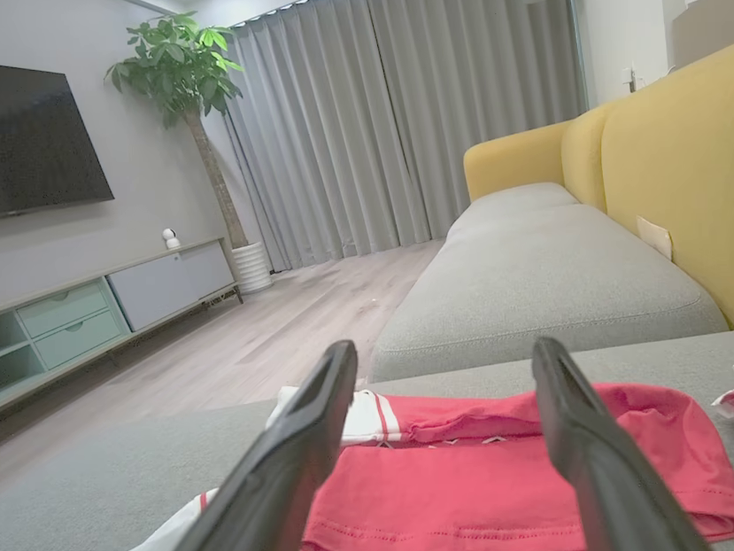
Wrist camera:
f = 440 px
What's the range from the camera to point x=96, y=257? Around 281 centimetres
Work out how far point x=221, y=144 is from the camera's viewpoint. Around 420 centimetres
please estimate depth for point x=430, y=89 Around 366 centimetres
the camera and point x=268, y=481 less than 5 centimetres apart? No
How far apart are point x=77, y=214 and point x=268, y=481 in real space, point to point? Around 316 centimetres
